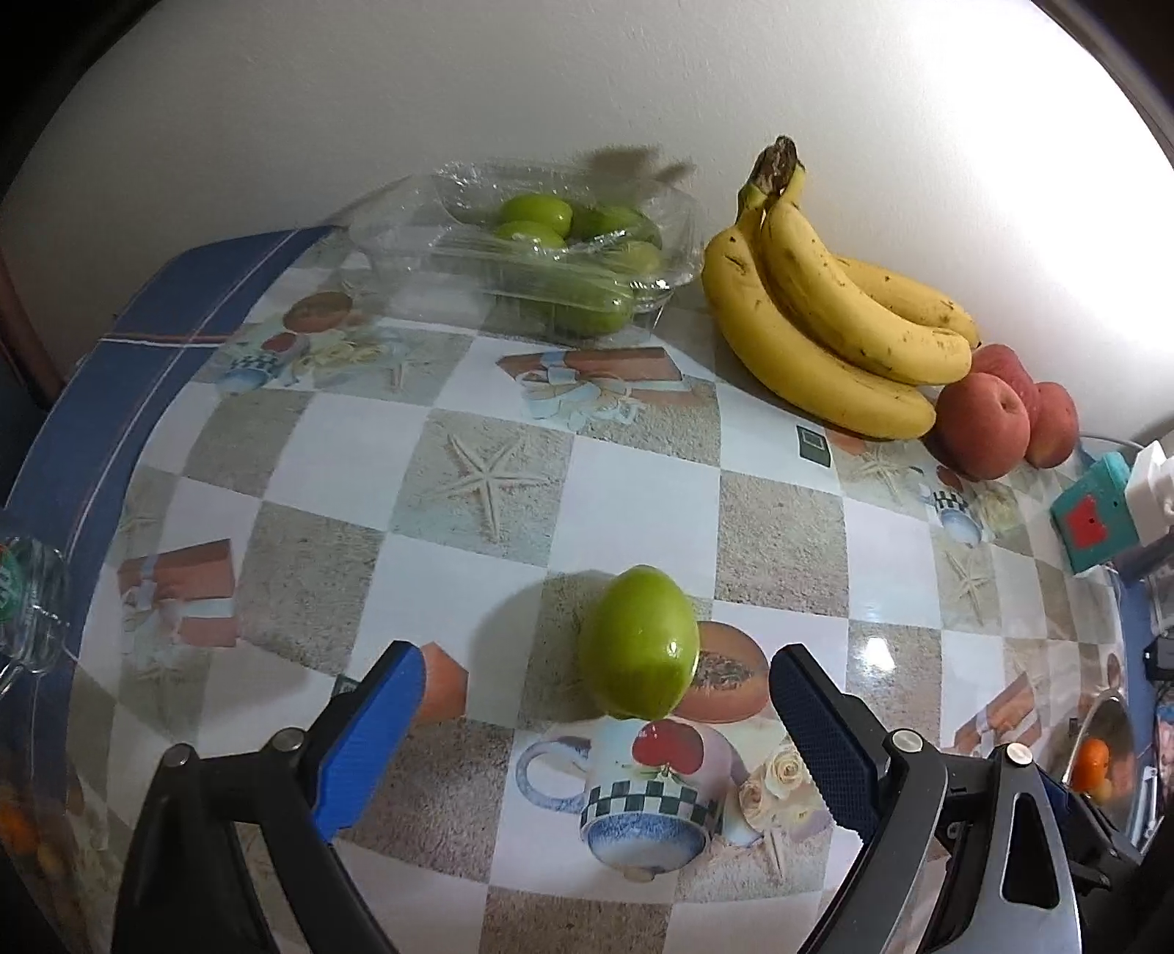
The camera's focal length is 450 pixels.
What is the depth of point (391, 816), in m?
0.12
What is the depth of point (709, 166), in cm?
23.6
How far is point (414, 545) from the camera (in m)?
0.17
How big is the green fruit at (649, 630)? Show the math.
True size ≈ 4.6 cm
Edge pixels: (604, 709), (676, 585)
Size in the image = √((676 − 604)² + (709 − 585)²) = 143 px
